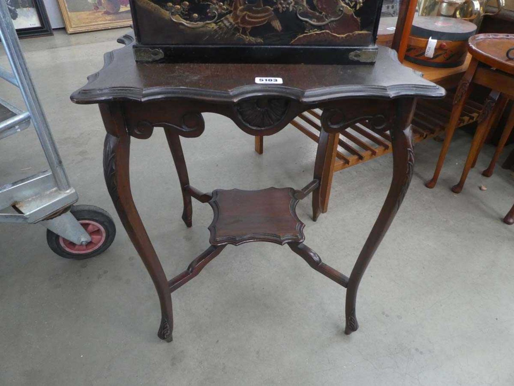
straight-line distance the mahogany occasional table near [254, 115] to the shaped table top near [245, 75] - 7.5 centimeters
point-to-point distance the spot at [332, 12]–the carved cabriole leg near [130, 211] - 57.2 centimeters
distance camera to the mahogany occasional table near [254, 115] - 93.0 centimeters
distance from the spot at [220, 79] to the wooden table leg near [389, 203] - 45.5 centimeters
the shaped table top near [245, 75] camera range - 91.9 centimeters
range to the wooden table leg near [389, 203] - 105.4 centimeters
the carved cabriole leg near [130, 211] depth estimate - 101.9 centimeters
